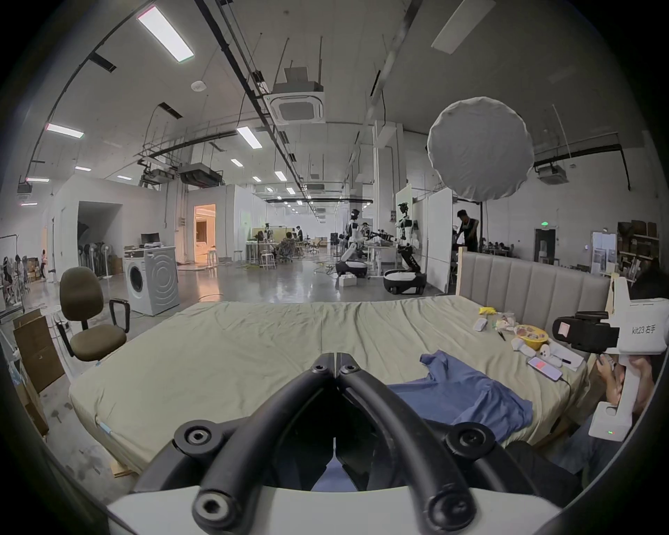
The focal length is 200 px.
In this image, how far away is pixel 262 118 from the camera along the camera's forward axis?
3.39m

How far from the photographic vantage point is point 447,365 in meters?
0.57

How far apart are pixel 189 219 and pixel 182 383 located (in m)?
8.27

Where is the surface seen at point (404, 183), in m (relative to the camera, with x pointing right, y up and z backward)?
(2.372, 2.898, -6.142)

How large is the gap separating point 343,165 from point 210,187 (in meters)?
5.63

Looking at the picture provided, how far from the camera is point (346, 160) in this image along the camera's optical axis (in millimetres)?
7888

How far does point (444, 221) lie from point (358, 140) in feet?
17.81

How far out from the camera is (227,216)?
6.56m

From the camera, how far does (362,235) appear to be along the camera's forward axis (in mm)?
4380

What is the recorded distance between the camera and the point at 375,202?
20.925 ft

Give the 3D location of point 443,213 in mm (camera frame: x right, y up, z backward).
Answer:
(1799, 912, -2895)

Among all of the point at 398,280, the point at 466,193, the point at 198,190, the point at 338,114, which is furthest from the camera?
the point at 198,190

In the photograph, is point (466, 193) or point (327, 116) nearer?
point (466, 193)

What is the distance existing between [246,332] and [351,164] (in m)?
8.28

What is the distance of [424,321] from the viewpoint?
96.5 centimetres

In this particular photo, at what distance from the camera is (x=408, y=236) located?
117.31 inches

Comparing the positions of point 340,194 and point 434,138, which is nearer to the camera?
point 434,138

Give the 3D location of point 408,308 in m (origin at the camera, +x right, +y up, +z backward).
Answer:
(0.455, -0.252, -1.166)

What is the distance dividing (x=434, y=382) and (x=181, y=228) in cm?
870.1

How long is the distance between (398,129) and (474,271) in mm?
6932

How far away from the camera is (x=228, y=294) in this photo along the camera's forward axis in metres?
3.22

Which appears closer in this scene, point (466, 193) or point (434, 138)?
point (434, 138)

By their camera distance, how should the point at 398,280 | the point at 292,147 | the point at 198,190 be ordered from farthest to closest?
the point at 292,147
the point at 198,190
the point at 398,280
